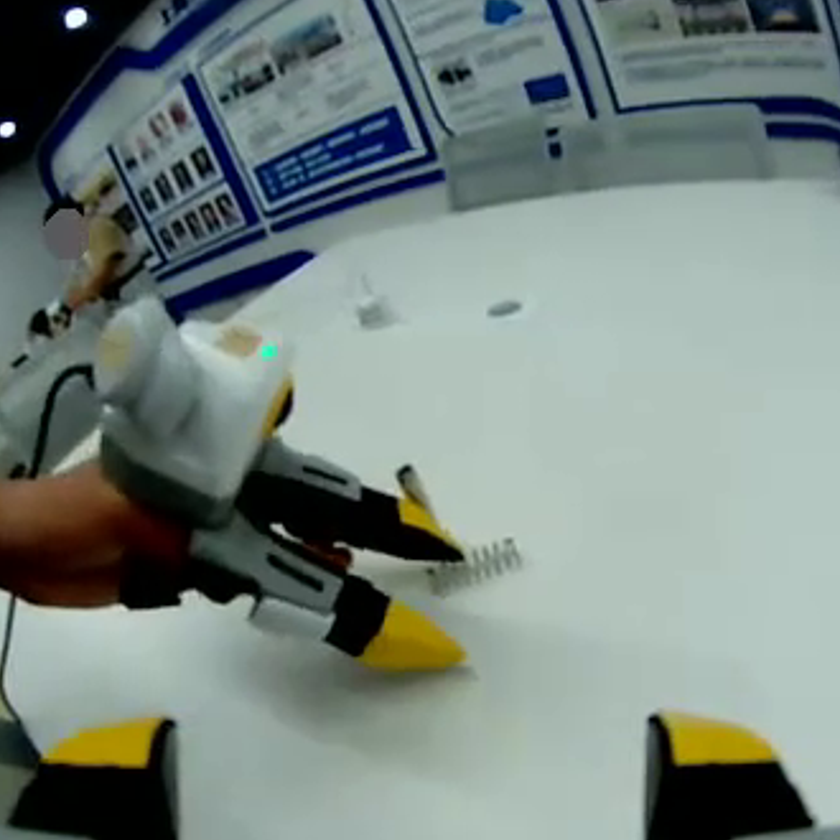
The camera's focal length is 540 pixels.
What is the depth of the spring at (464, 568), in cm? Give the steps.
Actual size ≈ 5.3 cm
Opposite edges: (428, 581), (518, 551)
Apparent size = √((518 - 428)² + (581 - 551)²) = 95 px
Distance from the camera = focal length × actual size / apparent size = 540 × 5.3 / 95 = 30.1 cm
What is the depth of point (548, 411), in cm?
38.7
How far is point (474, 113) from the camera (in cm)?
188.9
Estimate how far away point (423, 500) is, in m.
0.298
